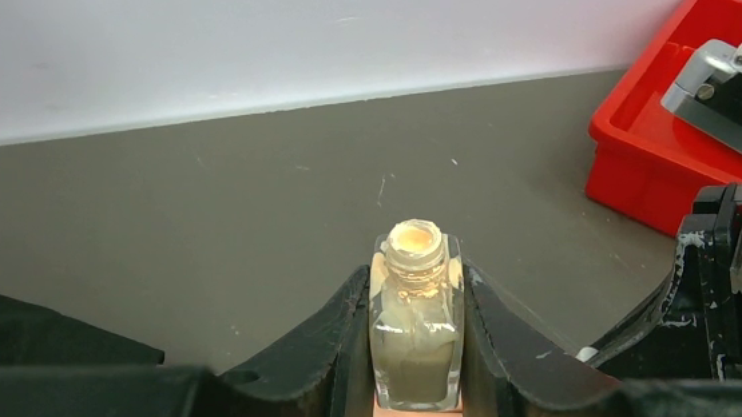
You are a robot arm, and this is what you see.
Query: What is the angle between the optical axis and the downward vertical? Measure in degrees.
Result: about 47 deg
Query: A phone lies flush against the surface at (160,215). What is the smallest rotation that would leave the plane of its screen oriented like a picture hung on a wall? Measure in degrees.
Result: about 90 deg
